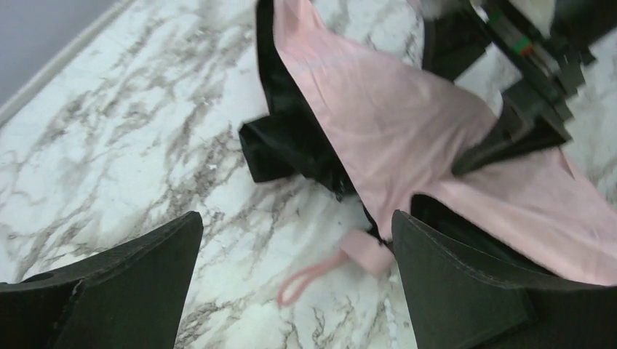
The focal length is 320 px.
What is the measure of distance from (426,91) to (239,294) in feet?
0.804

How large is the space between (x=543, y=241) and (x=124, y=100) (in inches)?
18.45

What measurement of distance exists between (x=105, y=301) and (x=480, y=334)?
9.1 centimetres

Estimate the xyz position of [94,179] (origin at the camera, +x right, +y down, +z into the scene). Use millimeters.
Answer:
(-261, 2, 375)

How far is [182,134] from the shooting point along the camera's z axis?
37.5cm

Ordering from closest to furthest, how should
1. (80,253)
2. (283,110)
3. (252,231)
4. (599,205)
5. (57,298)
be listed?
(57,298) → (599,205) → (283,110) → (252,231) → (80,253)

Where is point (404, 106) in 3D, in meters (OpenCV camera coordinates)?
(0.072, -0.056, 0.244)

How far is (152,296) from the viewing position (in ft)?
0.331

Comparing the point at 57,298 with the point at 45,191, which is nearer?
the point at 57,298

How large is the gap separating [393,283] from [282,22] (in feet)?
0.789

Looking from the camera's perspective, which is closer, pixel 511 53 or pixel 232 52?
pixel 511 53

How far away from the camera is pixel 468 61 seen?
0.841ft

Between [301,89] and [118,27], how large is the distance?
15.37 inches

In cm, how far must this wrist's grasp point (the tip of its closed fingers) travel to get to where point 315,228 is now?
16.4

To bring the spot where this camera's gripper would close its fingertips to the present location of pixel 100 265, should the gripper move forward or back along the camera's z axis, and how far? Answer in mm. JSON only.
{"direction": "back", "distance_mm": 66}

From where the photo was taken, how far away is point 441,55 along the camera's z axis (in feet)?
0.779

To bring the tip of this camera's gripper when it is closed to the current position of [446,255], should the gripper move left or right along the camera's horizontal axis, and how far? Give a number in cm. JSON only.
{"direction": "right", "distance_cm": 4.6}

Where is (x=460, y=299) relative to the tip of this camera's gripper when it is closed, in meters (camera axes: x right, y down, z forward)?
(0.047, 0.014, -0.066)

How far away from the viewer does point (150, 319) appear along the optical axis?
0.100 metres

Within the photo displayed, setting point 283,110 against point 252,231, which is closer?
point 283,110

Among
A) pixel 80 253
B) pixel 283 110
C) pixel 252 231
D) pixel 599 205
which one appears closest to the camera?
pixel 599 205

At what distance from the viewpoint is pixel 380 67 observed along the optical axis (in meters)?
0.244

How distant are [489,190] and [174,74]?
386mm

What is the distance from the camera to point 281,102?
288mm

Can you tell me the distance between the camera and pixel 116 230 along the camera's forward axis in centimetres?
34.7

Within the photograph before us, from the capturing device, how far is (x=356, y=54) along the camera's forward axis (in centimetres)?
24.7

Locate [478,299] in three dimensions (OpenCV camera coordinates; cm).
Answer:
(3.9, 2.9, 7.4)
